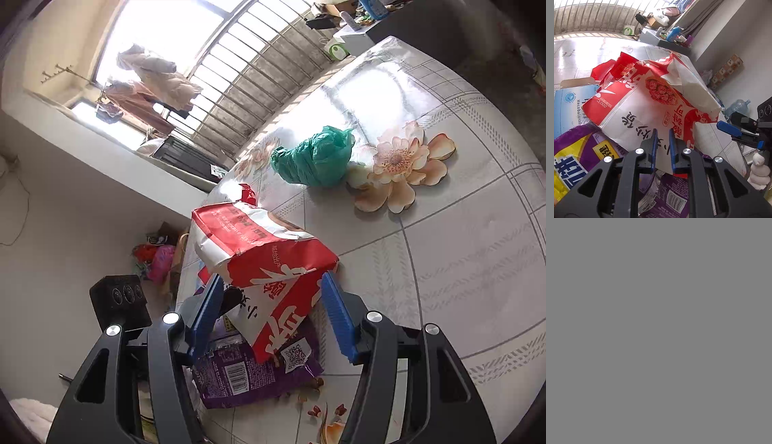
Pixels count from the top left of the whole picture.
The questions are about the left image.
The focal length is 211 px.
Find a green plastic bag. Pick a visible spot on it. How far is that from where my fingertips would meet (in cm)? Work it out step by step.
Where the fingertips would meet: at (272, 282), depth ≈ 12.9 cm
Green plastic bag: at (314, 157), depth ≈ 19.4 cm
Ahead = object depth - fingertip depth = 19.4 - 12.9 = 6.5 cm
Right of the fingertips ≈ 4.1 cm
Down from the fingertips ≈ -10.2 cm
Distance = sqrt(ahead^2 + right^2 + down^2) = sqrt(6.5^2 + 4.1^2 + (-10.2)^2) = 12.8 cm
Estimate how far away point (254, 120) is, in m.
2.242
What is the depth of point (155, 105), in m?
1.683
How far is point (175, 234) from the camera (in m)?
1.436
